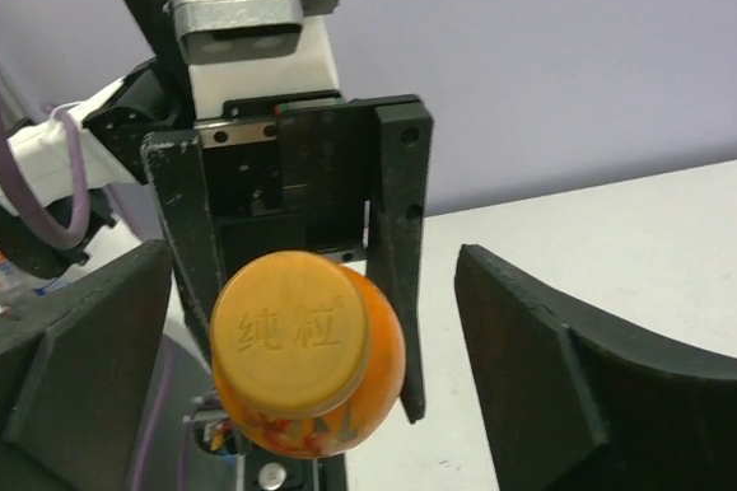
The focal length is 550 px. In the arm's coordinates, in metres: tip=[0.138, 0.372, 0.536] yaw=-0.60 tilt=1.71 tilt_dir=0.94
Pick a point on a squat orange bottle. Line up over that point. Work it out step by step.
Squat orange bottle: pixel (306, 331)
Where the gripper would land: (311, 252)
Offset right in the image ≈ -0.002 m
Offset up in the image ≈ -0.022 m
Image right, in the arm's axes = (cos(yaw), sin(yaw)) = (cos(-0.60), sin(-0.60)) = (0.825, -0.565)
Image up, in the arm's axes = (-sin(yaw), cos(yaw)) = (0.565, 0.825)
Move = offset right * image right + offset up * image up = -0.002 * (0.825, -0.565) + (-0.022) * (0.565, 0.825) = (-0.014, -0.017) m
Goal = tip + move = (0.138, 0.372) + (-0.014, -0.017) = (0.124, 0.355) m
Distance to move = sqrt((-0.014)^2 + (-0.017)^2) = 0.022 m
Lined up already (within 0.02 m)? 0.022 >= 0.02, so no
